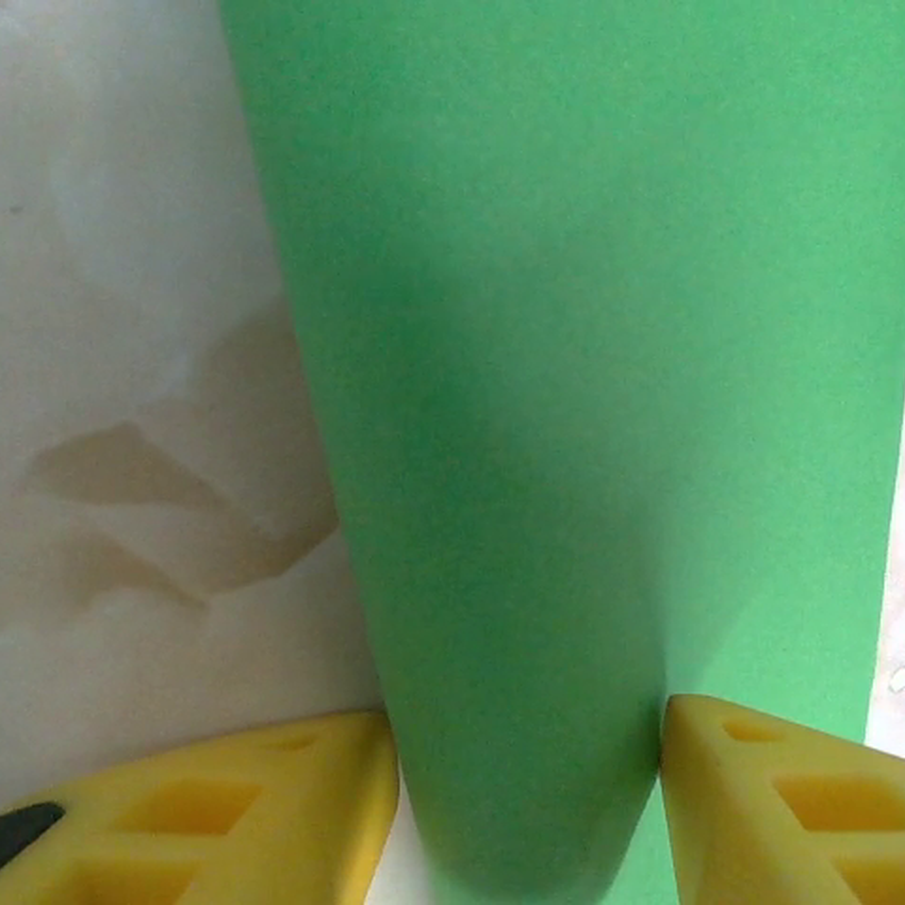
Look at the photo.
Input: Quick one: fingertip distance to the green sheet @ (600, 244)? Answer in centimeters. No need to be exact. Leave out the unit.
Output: 6
